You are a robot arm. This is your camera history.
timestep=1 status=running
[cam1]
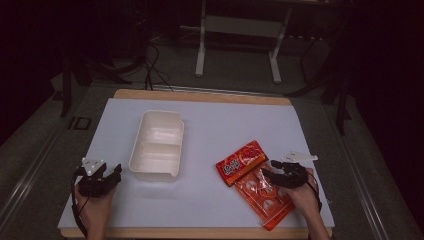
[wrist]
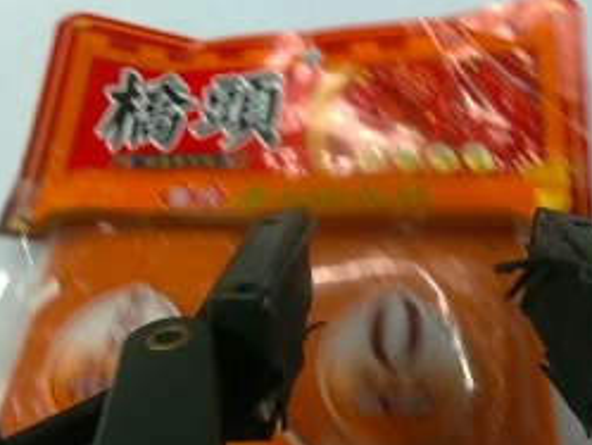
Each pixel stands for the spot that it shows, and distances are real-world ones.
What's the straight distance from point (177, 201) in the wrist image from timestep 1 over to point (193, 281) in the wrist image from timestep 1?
Approximately 28 millimeters

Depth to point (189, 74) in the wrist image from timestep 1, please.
Approximately 212 millimeters

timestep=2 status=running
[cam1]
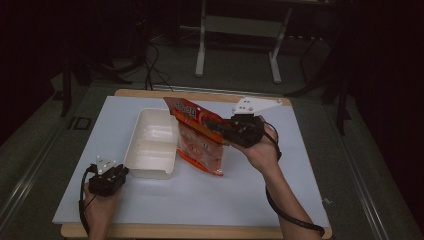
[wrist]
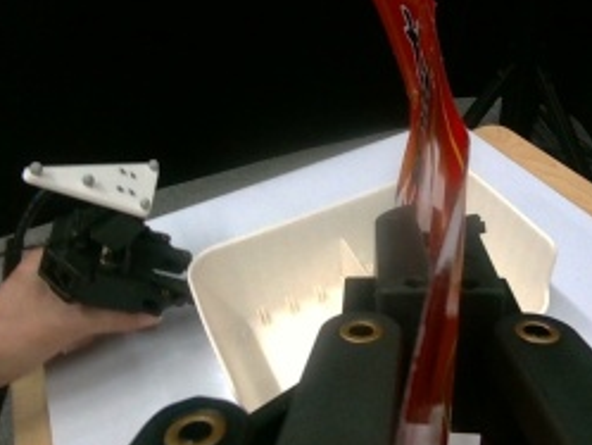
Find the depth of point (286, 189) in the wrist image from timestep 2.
Approximately 578 millimeters

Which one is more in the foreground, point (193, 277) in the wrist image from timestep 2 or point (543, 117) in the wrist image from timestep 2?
Point (193, 277) in the wrist image from timestep 2

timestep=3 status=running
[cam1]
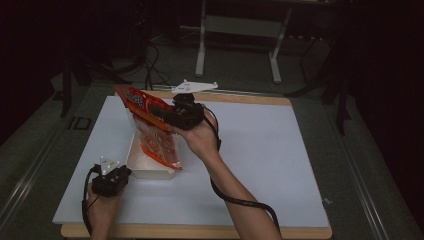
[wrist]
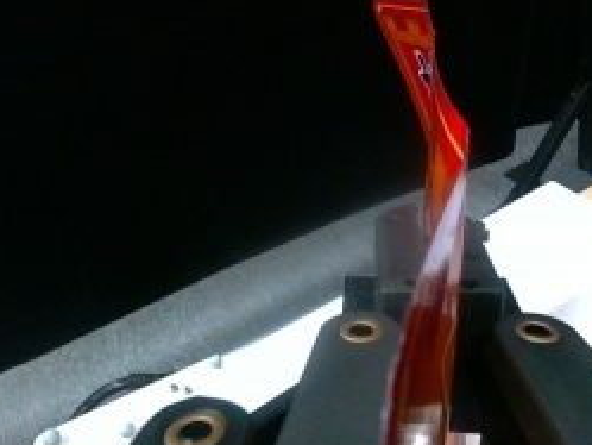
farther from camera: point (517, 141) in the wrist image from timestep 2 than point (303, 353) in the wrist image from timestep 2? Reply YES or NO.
YES

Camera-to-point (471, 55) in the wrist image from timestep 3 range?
Approximately 1164 millimeters

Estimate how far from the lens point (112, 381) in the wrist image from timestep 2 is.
Approximately 415 millimeters

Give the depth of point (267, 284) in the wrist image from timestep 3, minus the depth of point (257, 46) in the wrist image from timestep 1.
1323 millimeters

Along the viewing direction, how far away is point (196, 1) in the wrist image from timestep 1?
Approximately 250 millimeters

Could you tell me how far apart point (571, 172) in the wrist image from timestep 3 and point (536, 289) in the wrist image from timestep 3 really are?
Approximately 1194 millimeters

